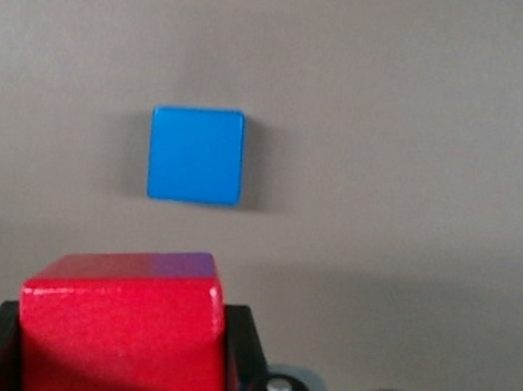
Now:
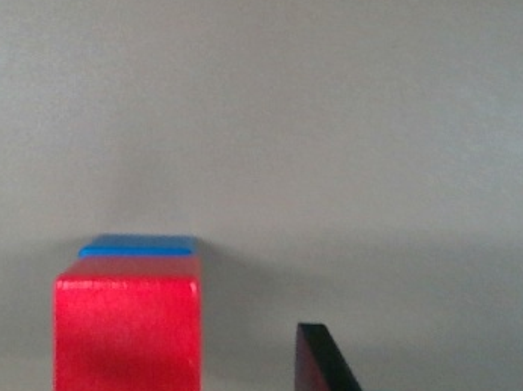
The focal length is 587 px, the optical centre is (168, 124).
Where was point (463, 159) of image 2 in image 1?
[477, 58]
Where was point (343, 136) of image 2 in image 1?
[375, 35]
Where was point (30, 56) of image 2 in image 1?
out of view
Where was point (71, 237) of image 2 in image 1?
[144, 111]
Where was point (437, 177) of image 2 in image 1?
[454, 73]
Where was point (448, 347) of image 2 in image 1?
[452, 215]
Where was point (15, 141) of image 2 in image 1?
[102, 31]
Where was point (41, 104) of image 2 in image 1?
[124, 2]
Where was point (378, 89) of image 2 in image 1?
out of view
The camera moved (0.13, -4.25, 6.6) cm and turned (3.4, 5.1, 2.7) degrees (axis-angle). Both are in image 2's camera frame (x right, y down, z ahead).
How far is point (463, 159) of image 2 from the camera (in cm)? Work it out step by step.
Match in image 1: (477, 58)
Lens distortion: small
Corrected for the turn = (477, 58) rotated by (-3.4, -5.1, -2.7) degrees = (409, 82)
Disparity in y = 82 − 159 = -77 px
Pixels from centre = 82 − 124 = -42 px
Depth = (focal length × move down − pixels from centre × move ahead) / disparity = (587 × (-4.25) − (-42) × 6.6) / (-77) = (-2494.75 − (-277.2)) / (-77) = -2217.55 / (-77) = 28.8 cm
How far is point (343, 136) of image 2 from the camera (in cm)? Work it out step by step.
Match in image 1: (375, 35)
Lens distortion: small
Corrected for the turn = (375, 35) rotated by (-3.4, -5.1, -2.7) degrees = (313, 64)
Disparity in y = 64 − 136 = -72 px
Pixels from centre = 64 − 124 = -60 px
Depth = (focal length × move down − pixels from centre × move ahead) / disparity = (587 × (-4.25) − (-60) × 6.6) / (-72) = (-2494.75 − (-396)) / (-72) = -2098.75 / (-72) = 29.1 cm
